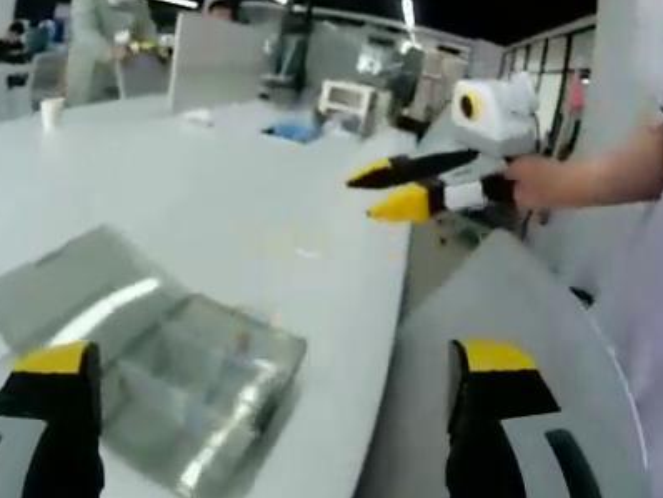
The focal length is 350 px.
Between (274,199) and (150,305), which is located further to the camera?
(274,199)

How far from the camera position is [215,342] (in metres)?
0.261

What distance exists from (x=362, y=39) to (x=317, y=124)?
15.120ft

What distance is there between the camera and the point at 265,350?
0.885 ft

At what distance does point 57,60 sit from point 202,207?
2726 millimetres

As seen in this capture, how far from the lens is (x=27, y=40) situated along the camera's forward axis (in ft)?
6.693

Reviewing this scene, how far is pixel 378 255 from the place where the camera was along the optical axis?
55.0cm

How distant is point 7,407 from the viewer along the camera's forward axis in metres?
0.048

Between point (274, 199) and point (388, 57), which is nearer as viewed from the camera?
point (274, 199)

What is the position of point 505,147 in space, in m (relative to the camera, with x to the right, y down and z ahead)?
(0.162, -0.084, 0.286)

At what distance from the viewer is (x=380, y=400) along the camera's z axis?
1.025 ft

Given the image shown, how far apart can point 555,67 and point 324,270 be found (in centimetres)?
526.7

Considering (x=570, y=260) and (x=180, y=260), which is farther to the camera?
(x=570, y=260)

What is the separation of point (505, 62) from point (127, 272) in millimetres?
6603

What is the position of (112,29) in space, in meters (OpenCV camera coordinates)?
(-0.895, -0.909, 1.062)

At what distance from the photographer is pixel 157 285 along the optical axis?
29.4 cm

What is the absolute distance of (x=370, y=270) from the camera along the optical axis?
0.504m

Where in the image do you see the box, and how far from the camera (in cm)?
[197, 382], 22.4 cm
